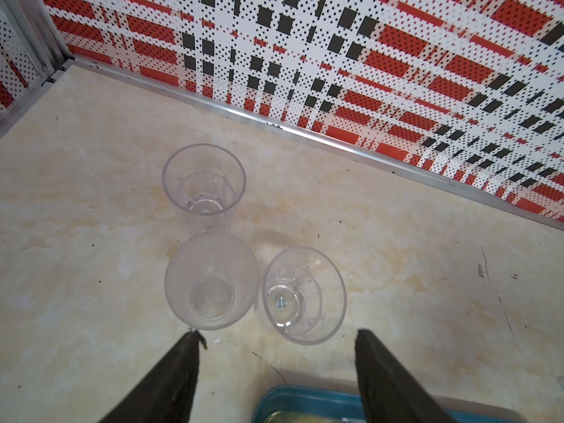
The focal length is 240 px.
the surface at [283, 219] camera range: 357 mm
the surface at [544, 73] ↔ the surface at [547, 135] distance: 141 mm
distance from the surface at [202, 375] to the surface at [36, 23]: 516 mm
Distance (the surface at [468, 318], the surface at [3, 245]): 607 mm
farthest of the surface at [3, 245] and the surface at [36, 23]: the surface at [36, 23]
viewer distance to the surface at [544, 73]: 352 mm
